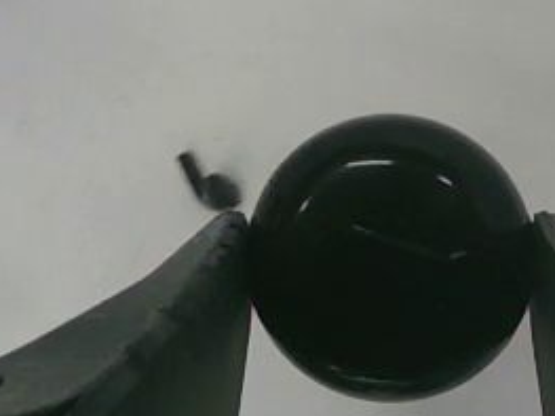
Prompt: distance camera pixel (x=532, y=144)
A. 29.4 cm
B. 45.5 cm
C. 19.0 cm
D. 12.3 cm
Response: A. 29.4 cm

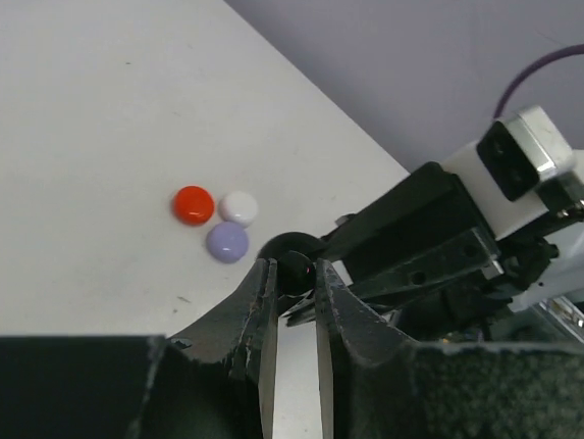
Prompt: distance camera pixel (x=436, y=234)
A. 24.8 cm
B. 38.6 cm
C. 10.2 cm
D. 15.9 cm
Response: A. 24.8 cm

